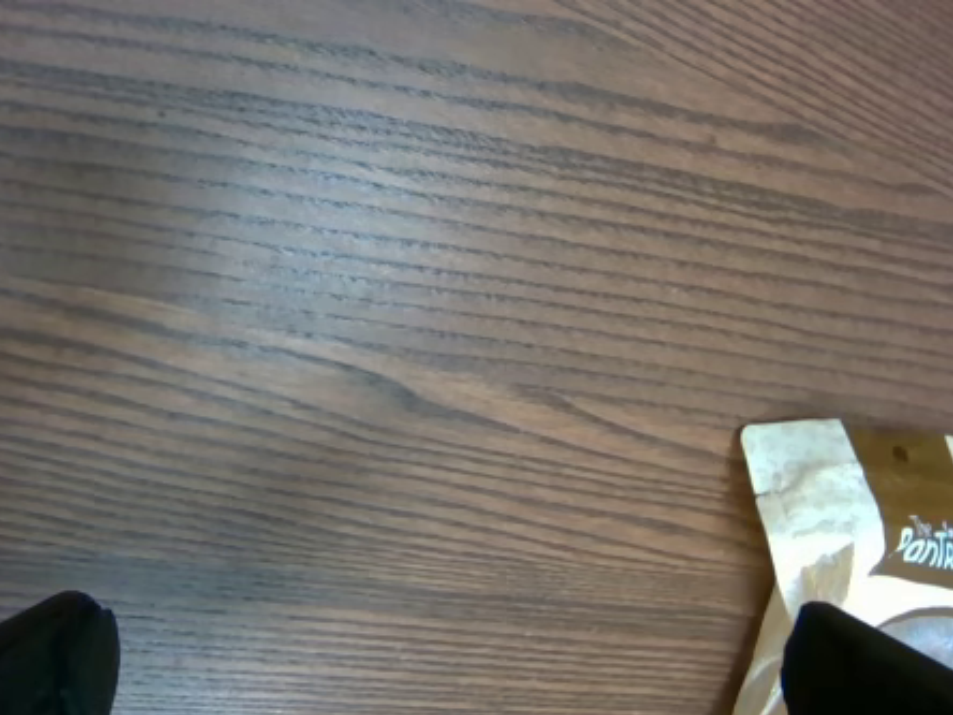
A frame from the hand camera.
Operator: which way to nudge the arm for the snack bag at x=874, y=497, left or right
Reply in plain English.
Robot: The answer is right.
Operator: What's the forward offset of the snack bag at x=874, y=497 from the fingertips along the tool axis? Reply in plain English.
Robot: About 5.7 inches, forward only.
